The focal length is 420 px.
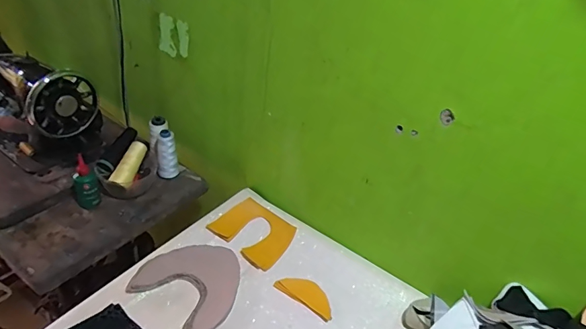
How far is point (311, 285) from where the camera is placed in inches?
28.69

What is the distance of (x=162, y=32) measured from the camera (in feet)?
2.894

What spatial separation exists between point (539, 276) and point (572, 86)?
281mm

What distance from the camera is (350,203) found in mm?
760

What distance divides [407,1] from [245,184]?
52.6 centimetres

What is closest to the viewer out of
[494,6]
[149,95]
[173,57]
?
[494,6]

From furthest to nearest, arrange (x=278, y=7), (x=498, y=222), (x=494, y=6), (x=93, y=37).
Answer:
(x=93, y=37) → (x=278, y=7) → (x=498, y=222) → (x=494, y=6)

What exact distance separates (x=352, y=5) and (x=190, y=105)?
1.565ft

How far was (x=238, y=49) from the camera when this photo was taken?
30.31 inches

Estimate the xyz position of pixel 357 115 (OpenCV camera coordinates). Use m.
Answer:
(0.105, -0.080, 0.683)

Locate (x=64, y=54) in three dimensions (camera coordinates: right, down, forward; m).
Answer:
(-0.642, -0.310, 1.171)

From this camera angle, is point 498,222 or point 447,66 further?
point 498,222

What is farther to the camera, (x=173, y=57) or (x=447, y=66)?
(x=173, y=57)

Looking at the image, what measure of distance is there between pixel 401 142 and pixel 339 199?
0.175 meters

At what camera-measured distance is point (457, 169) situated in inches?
24.47

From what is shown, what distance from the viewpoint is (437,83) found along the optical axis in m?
0.578

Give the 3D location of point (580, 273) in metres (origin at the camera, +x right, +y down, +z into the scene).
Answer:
(0.393, 0.150, 0.571)

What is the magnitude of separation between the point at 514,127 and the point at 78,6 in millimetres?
1088

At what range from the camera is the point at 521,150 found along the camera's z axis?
1.841 feet

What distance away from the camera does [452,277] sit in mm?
688

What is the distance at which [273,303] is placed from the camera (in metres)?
0.710

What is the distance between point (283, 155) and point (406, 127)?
10.69 inches

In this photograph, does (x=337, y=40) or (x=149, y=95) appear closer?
(x=337, y=40)
